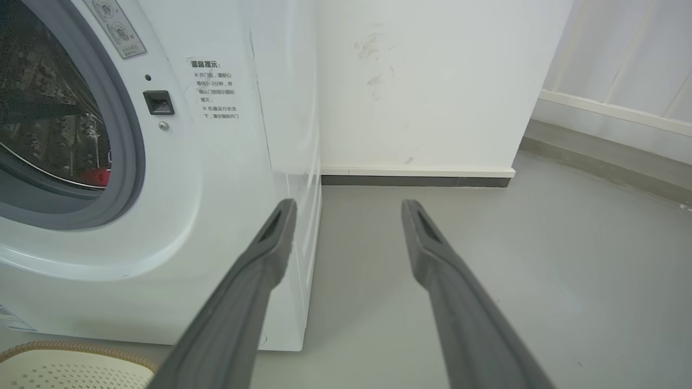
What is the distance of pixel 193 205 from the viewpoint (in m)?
0.30

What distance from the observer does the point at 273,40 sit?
265mm

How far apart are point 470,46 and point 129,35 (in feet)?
2.58

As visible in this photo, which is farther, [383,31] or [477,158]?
[477,158]

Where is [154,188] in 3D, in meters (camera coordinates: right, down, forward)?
(-0.218, -0.004, 0.305)

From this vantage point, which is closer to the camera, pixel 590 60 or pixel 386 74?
pixel 386 74

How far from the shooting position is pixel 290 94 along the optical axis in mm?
350

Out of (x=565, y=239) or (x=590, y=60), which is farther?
(x=590, y=60)

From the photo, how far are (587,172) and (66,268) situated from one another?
63.51 inches

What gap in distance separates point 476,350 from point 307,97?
1.651ft

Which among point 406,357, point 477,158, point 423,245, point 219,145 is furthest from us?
point 477,158

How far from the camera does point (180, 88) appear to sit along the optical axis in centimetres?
21.9

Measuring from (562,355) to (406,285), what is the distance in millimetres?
331

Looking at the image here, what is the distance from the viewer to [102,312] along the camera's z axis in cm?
43.1

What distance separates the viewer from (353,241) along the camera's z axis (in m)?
0.78

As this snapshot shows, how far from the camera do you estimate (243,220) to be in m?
0.30

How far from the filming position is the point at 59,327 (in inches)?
18.82

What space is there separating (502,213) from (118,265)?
0.98 meters

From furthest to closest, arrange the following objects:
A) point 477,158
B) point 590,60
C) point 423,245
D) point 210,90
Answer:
point 590,60, point 477,158, point 210,90, point 423,245

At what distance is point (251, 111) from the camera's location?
9.08 inches

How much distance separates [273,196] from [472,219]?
749 millimetres

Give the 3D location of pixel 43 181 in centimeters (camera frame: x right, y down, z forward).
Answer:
(-45.8, -1.5, 38.7)

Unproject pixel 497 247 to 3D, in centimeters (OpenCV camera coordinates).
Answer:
(43.5, 15.9, 75.0)
